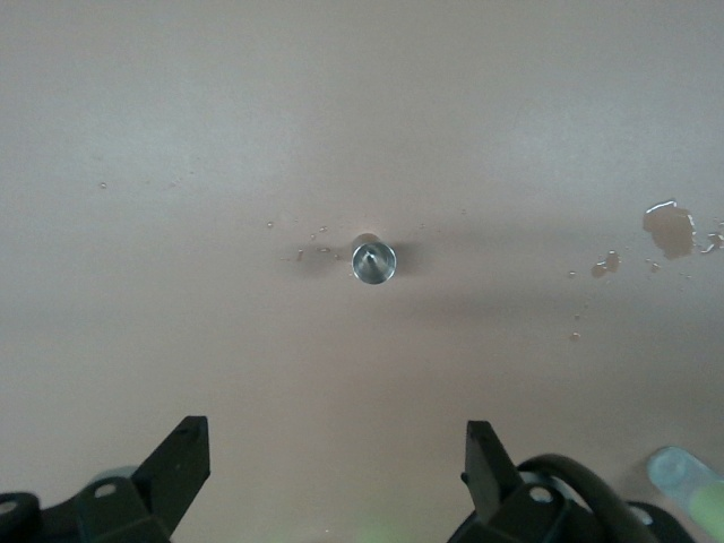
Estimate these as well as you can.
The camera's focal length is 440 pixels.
With respect to the fingers, the jigger is located on the right.
Only counting the approach direction, the jigger is forward of the fingertip plane by 32.4 centimeters.
